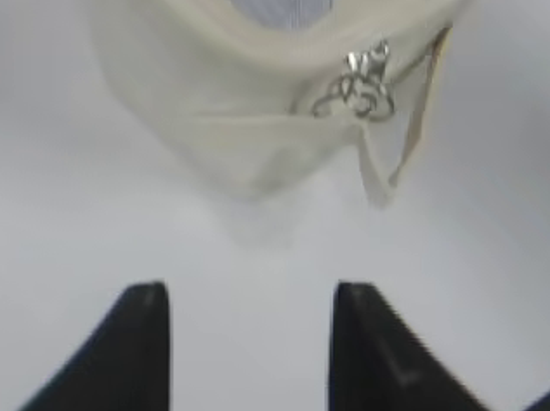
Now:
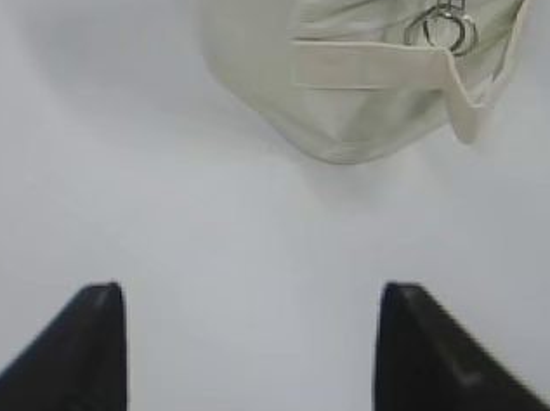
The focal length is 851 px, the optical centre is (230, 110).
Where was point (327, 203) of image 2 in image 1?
[238, 247]
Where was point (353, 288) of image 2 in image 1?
[265, 348]
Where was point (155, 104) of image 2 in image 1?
[51, 130]
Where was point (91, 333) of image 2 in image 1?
on the gripper
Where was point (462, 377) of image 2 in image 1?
on the gripper
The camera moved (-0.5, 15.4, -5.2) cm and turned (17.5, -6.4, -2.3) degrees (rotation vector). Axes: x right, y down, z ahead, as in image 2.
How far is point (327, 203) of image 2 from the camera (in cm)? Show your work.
Same point in image 1: (238, 247)
Lens distortion: small
Without the rotation = (238, 247) rotated by (-17.5, 6.4, 2.3) degrees = (328, 542)
Disparity in y = 542 − 203 = 339 px
Pixels from centre = 542 − 110 = 432 px
Depth = (focal length × move down − pixels from centre × move ahead) / disparity = (851 × 15.4 − 432 × (-5.2)) / 339 = (13105.4 − (-2246.4)) / 339 = 15351.8 / 339 = 45.3 cm
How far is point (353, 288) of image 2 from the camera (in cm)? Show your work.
Same point in image 1: (265, 348)
Lens distortion: small
Without the rotation = (265, 348) rotated by (-17.5, 6.4, 2.3) degrees = (357, 674)
Disparity in y = 674 − 288 = 386 px
Pixels from centre = 674 − 110 = 564 px
Depth = (focal length × move down − pixels from centre × move ahead) / disparity = (851 × 15.4 − 564 × (-5.2)) / 386 = (13105.4 − (-2932.8)) / 386 = 16038.2 / 386 = 41.5 cm
